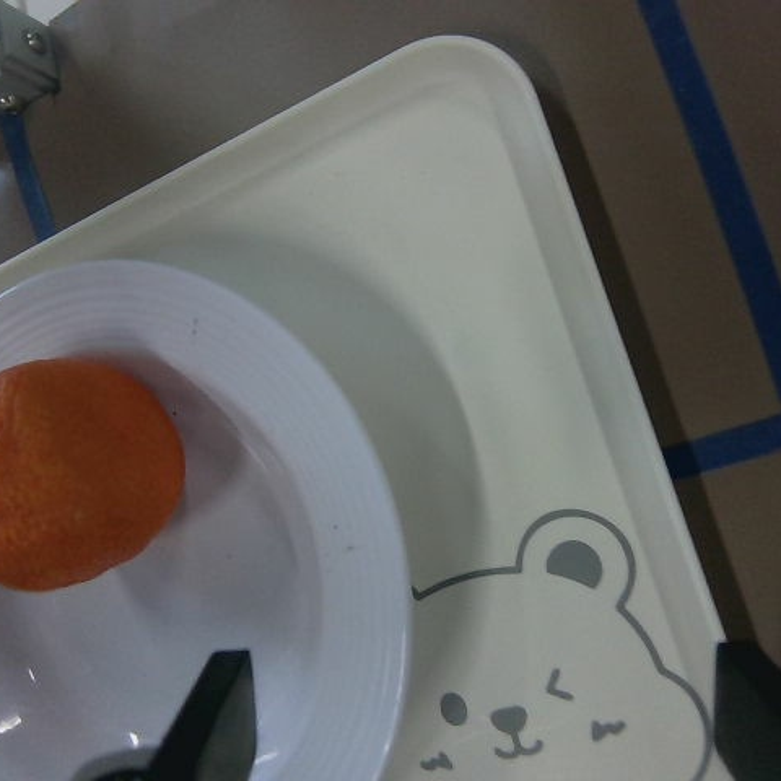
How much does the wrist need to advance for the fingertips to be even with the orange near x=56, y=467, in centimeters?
5.8
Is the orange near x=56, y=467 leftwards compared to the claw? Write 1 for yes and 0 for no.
1
